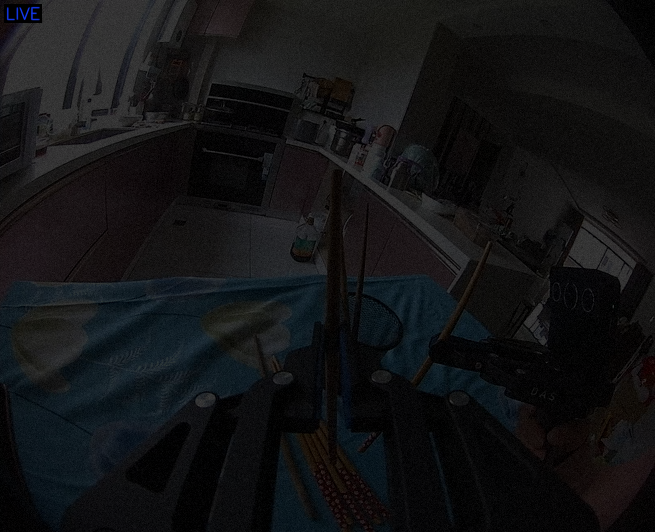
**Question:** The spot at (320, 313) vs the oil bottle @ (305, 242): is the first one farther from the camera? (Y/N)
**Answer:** N

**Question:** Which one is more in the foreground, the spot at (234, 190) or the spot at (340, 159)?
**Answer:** spot at (340, 159)

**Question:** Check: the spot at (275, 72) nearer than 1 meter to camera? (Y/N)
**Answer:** N

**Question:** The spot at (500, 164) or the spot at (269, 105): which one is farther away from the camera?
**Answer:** spot at (500, 164)

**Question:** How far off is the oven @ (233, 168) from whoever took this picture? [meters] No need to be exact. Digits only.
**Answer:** 2.0

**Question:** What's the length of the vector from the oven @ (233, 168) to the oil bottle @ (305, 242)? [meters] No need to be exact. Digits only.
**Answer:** 1.0

